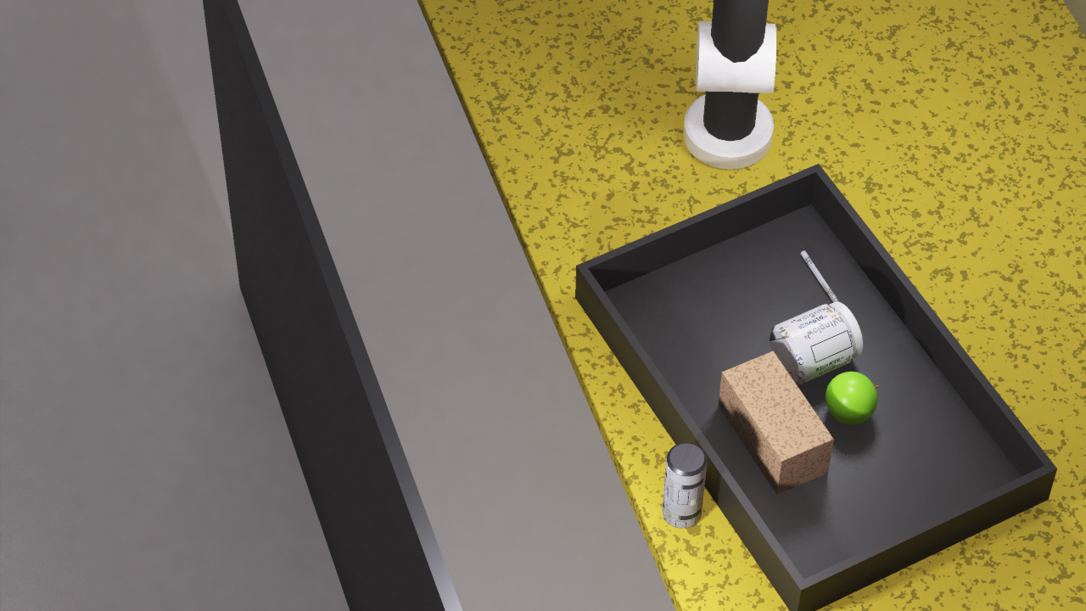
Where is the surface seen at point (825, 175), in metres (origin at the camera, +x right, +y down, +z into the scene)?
(0.408, -0.188, 3.890)

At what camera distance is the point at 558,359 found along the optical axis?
463.0 centimetres

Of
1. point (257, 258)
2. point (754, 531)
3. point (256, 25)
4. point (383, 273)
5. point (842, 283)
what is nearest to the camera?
point (754, 531)

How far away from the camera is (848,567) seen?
349.0 cm

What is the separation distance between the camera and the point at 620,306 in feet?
12.575

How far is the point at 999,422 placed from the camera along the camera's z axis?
144.17 inches

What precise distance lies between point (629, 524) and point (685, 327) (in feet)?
2.302

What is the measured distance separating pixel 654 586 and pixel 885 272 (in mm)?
800

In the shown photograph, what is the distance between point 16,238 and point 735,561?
5.730ft

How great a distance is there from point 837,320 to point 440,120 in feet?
4.669

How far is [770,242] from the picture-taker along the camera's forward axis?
3.907 meters

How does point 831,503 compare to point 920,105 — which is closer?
point 831,503

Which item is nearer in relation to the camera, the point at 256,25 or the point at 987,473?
the point at 987,473

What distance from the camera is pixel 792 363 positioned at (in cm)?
371.2

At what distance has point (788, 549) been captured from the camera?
3.591m

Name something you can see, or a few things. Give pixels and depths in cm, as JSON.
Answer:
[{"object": "can", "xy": [684, 484], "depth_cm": 352.4}, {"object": "jar", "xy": [817, 341], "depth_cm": 369.6}]

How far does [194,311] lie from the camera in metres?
4.684

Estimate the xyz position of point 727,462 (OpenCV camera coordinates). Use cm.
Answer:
(25.1, 21.3, 367.4)
